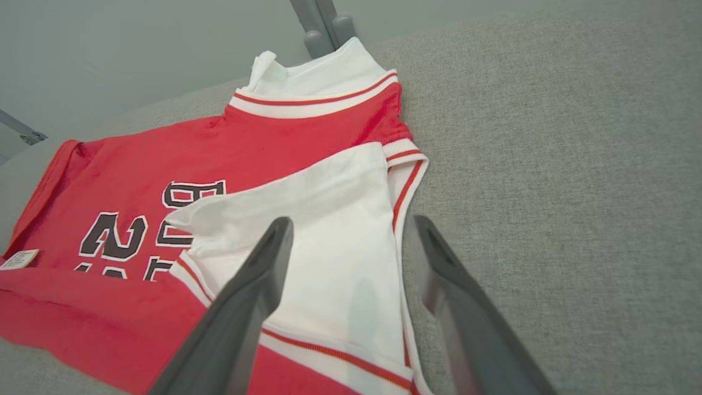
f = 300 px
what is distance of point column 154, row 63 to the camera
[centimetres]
63.8
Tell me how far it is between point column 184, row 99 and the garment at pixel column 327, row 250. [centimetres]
29.2
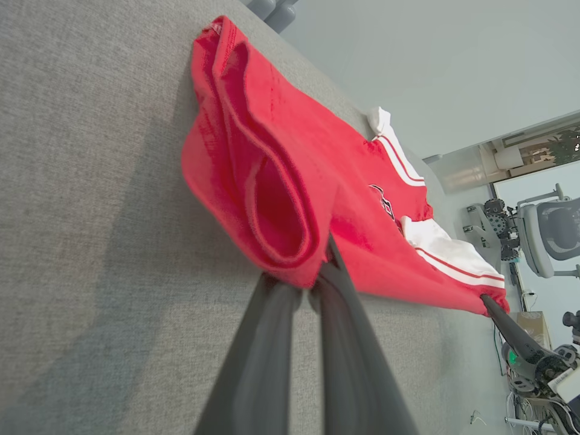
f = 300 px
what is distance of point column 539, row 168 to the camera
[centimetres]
322.2
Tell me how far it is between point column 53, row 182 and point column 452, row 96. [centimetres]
99.6
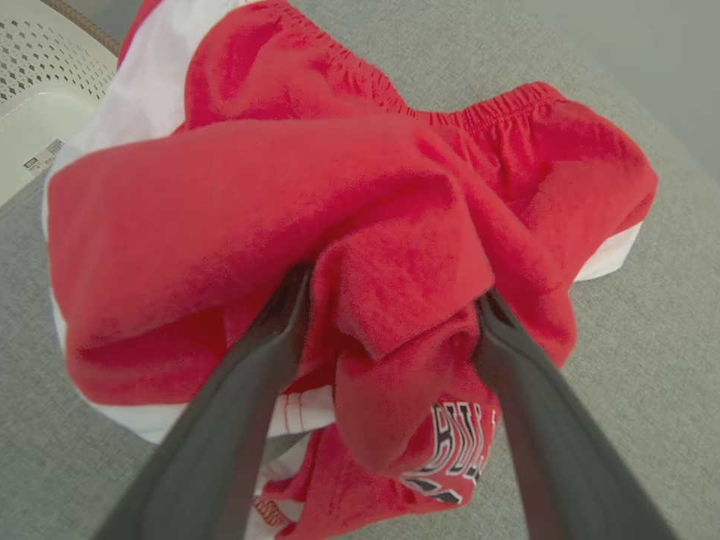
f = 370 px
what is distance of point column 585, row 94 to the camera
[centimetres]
20.8
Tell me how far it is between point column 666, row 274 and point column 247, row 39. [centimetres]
23.1
